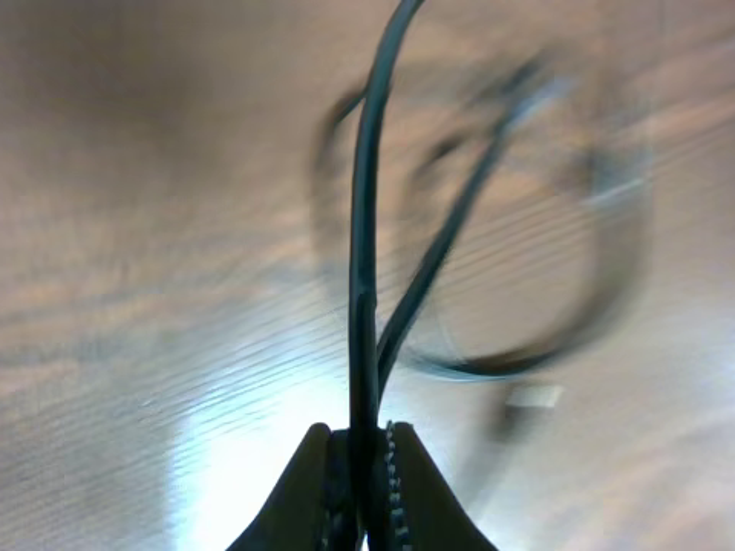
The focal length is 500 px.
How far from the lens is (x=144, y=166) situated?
204 millimetres

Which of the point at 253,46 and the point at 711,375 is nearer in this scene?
the point at 253,46

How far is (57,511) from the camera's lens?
20.3 cm

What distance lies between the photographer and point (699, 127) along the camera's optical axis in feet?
0.970

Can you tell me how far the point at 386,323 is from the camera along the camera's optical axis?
0.242m

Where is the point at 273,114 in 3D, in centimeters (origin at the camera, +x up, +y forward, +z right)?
(7.1, 21.9, -4.2)

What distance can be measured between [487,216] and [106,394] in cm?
19.5

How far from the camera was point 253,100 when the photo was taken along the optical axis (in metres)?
0.216

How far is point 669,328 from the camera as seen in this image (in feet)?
0.982

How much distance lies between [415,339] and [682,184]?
0.189 metres

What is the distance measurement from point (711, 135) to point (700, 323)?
11.4cm

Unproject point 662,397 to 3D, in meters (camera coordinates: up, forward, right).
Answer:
(-0.074, 0.301, 0.179)

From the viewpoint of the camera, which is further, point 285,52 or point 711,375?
point 711,375

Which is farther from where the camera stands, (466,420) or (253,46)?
(466,420)

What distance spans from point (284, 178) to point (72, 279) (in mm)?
96

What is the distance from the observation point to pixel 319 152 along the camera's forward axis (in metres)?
0.226

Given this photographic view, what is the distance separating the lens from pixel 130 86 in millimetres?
201
